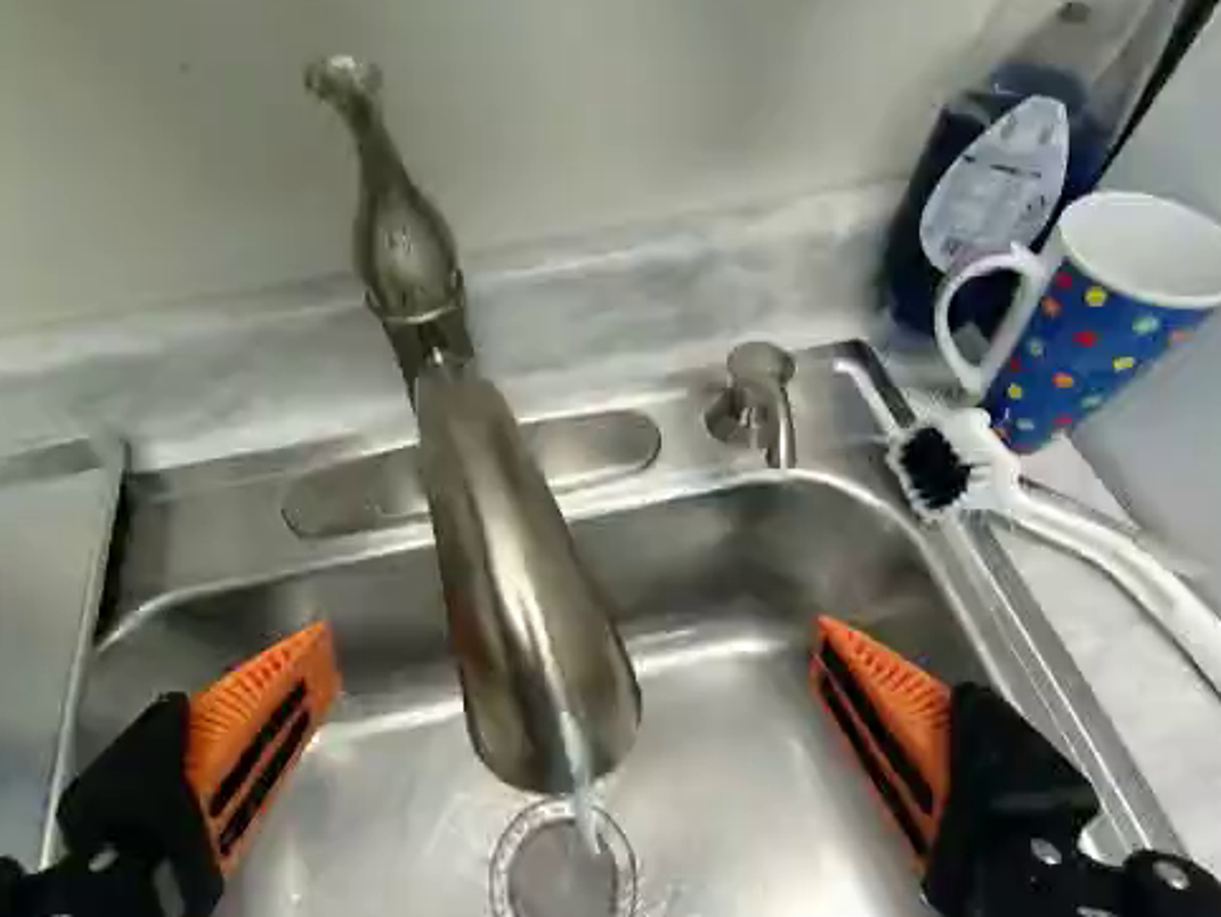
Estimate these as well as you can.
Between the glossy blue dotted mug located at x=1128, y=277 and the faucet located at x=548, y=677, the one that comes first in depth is the faucet.
